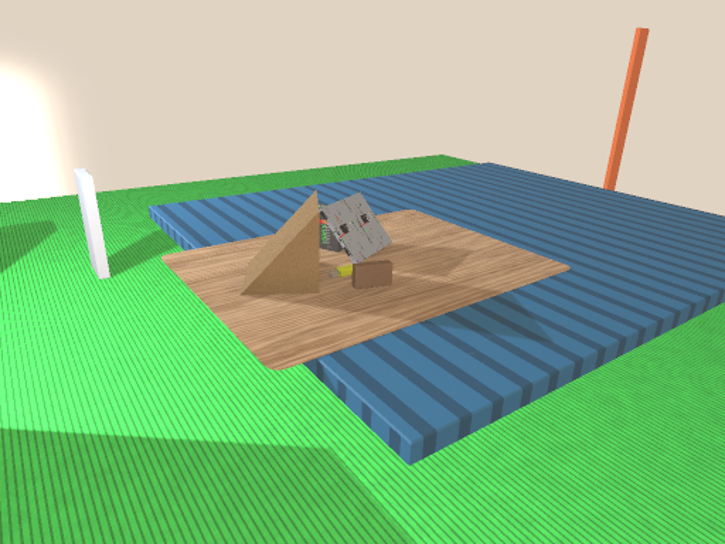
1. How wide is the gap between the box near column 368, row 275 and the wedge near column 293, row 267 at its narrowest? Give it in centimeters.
5.1 cm
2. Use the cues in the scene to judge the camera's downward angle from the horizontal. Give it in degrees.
23 deg
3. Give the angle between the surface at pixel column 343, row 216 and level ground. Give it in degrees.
50 deg
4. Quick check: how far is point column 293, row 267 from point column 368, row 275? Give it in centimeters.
11.6 cm
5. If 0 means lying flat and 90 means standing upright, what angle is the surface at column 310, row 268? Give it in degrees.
90 deg
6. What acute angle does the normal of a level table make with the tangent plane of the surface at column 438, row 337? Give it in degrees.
90 deg
